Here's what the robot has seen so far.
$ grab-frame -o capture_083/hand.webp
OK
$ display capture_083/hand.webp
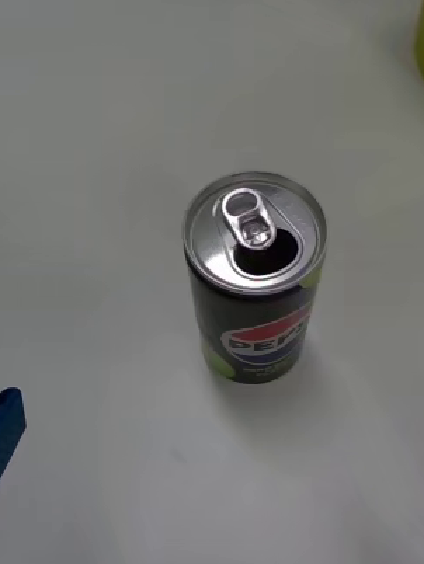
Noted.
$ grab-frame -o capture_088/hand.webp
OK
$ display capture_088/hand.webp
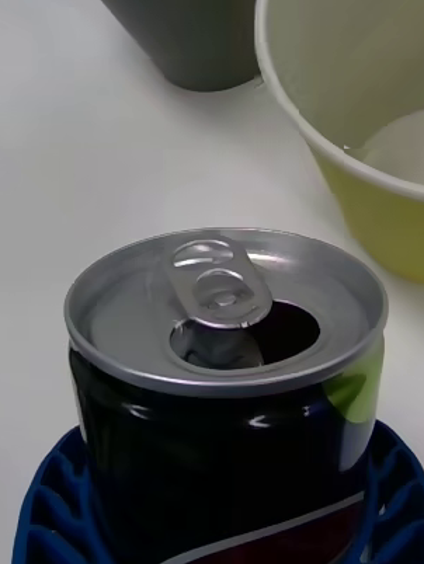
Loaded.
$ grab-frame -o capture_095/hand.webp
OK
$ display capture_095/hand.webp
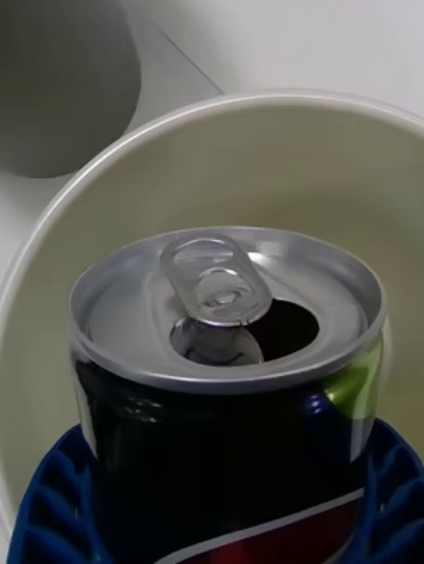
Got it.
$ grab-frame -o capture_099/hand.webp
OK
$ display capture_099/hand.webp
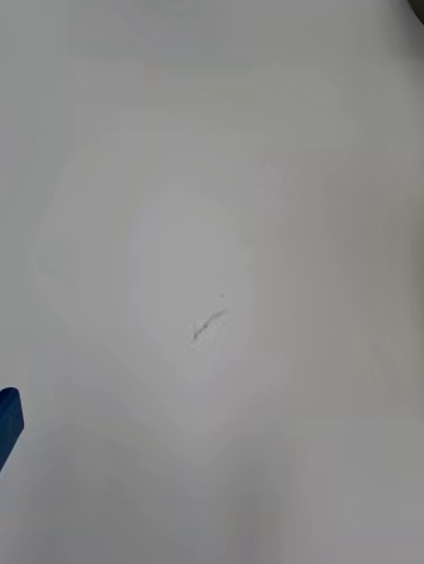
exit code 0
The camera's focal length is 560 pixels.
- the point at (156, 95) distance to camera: 41.4 cm.
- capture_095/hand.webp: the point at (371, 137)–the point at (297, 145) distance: 2.9 cm.
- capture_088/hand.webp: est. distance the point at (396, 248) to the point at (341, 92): 13.3 cm.
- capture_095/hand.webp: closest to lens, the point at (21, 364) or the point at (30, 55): The point at (21, 364).
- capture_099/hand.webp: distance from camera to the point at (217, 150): 41.2 cm.
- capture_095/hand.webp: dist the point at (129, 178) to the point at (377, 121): 9.4 cm.
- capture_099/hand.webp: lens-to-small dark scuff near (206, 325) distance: 38.3 cm.
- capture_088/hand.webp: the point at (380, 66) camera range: 40.2 cm.
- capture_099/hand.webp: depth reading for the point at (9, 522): 33.9 cm.
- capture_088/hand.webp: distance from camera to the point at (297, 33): 30.5 cm.
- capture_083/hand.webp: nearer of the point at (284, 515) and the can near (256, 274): The can near (256, 274).
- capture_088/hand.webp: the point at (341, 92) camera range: 39.4 cm.
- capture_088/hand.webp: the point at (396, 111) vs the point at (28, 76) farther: The point at (28, 76).
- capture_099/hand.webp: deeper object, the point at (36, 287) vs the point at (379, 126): The point at (379, 126).
